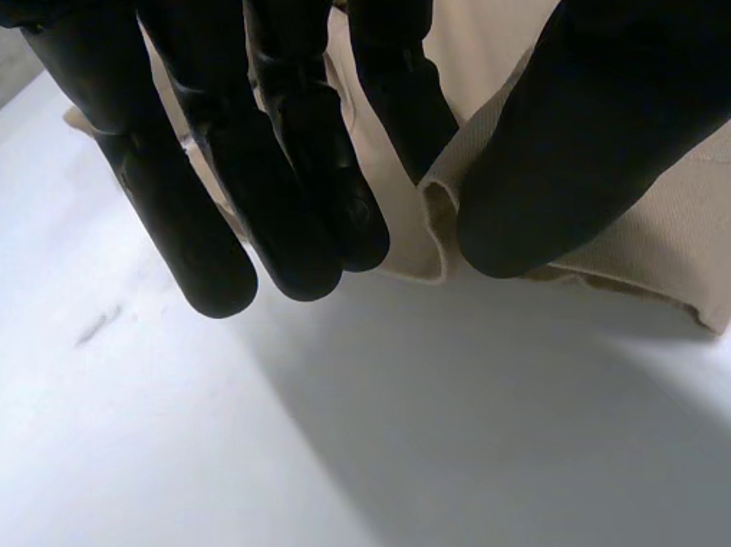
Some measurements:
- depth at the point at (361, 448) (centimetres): 15.0
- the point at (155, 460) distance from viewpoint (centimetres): 18.6
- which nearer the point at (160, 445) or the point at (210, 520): point at (210, 520)
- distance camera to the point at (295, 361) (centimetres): 18.3
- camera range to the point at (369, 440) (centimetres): 15.0
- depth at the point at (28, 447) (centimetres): 22.6
